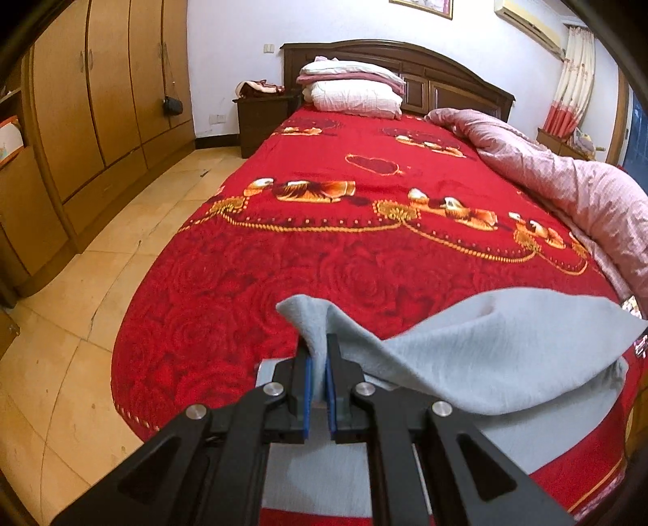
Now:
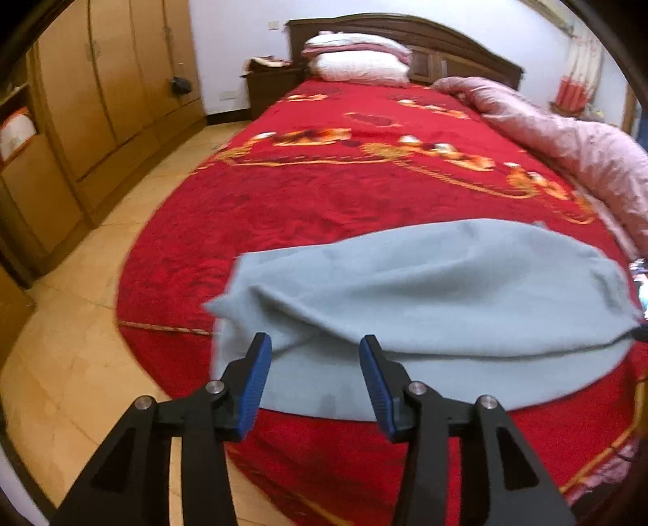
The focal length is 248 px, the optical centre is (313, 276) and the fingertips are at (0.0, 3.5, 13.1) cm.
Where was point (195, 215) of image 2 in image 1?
[195, 295]
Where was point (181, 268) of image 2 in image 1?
[186, 371]
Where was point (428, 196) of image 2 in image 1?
[444, 275]
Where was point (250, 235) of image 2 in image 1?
[262, 335]
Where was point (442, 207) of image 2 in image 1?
[458, 289]
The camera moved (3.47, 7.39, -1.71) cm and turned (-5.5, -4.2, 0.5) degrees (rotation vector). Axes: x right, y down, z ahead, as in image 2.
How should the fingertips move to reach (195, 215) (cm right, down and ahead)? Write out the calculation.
Same point in image 1: (195, 295)
Lens distortion: too large to triangulate
Depth by eye ≈ 28.2 cm
Right of the camera ≈ -14.8 cm
Down from the camera ≈ -7.7 cm
From the fingertips = (right, down, depth) - fingertips = (-14.8, -7.7, 28.2) - (0.0, 3.5, 13.1) = (-14.8, -11.2, 15.1) cm
Between the fingers? no
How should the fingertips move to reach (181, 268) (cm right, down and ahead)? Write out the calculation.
Same point in image 1: (186, 371)
Lens distortion: too large to triangulate
Depth by eye ≈ 22.4 cm
Right of the camera ≈ -13.2 cm
Down from the camera ≈ -0.8 cm
From the fingertips = (right, down, depth) - fingertips = (-13.2, -0.8, 22.4) - (0.0, 3.5, 13.1) = (-13.2, -4.3, 9.3) cm
Between the fingers? no
